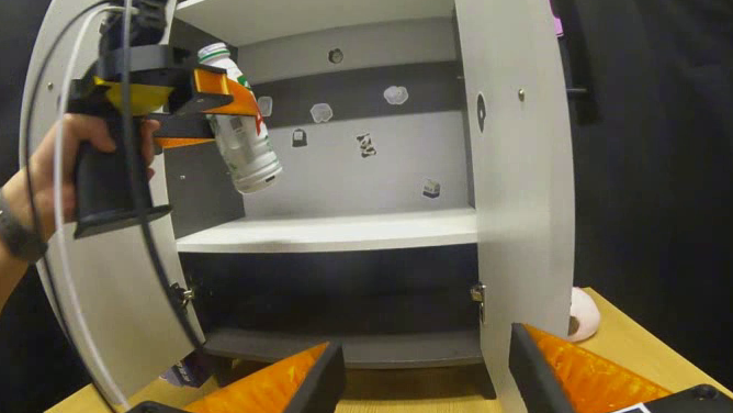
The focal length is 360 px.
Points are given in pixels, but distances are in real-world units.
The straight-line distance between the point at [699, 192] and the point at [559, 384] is 1053 mm.
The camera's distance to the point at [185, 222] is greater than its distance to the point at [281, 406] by 483 mm.
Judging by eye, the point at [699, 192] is 660 mm from the camera.
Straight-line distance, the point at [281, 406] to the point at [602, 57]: 1125 mm.
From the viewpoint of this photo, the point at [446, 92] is 715 mm away.
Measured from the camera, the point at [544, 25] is 156 mm away.
